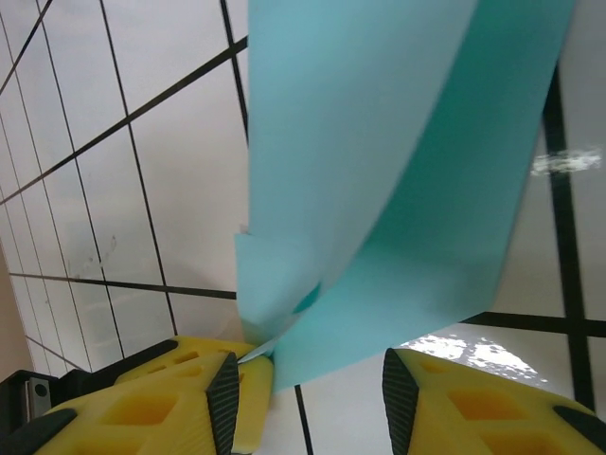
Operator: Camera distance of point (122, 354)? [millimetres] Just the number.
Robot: 298
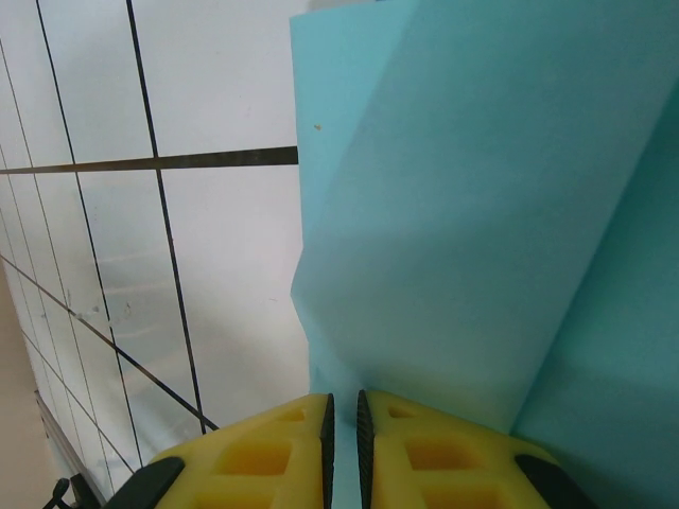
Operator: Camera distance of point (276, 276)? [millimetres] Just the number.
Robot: 109
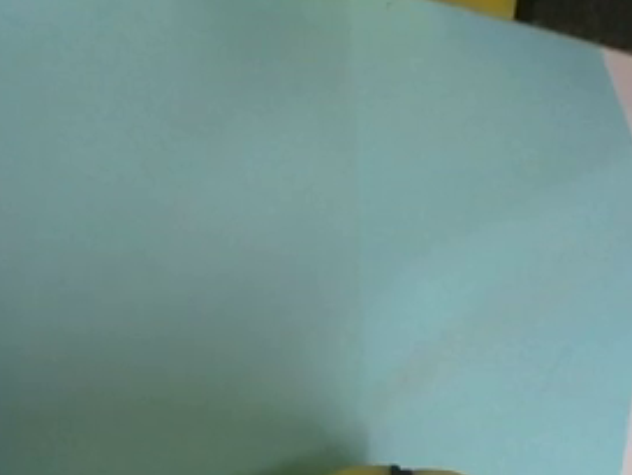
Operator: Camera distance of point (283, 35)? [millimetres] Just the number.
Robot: 95
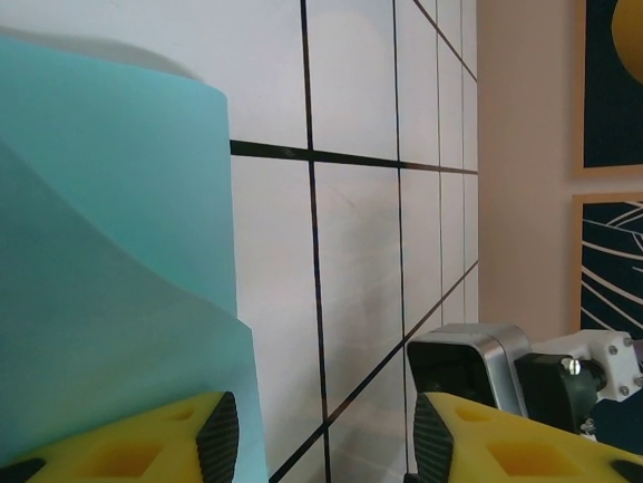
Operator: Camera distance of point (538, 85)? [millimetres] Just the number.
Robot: 515
